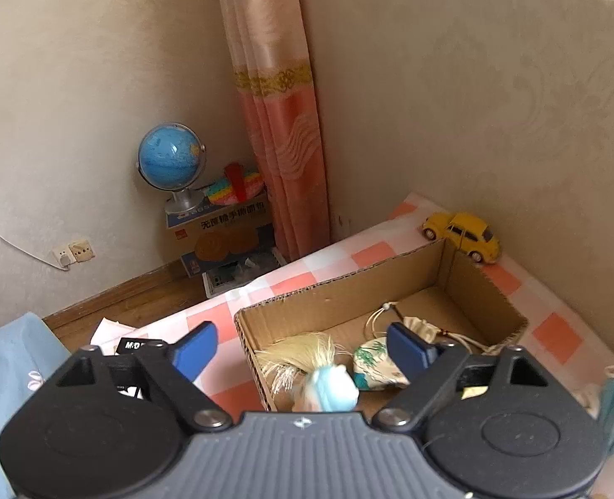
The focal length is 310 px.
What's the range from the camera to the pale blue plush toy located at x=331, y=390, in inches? 8.5 inches
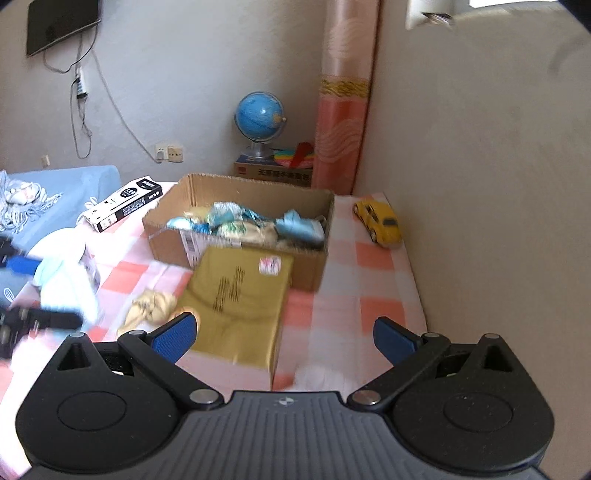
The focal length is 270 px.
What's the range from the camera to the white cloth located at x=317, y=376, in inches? 8.1 inches
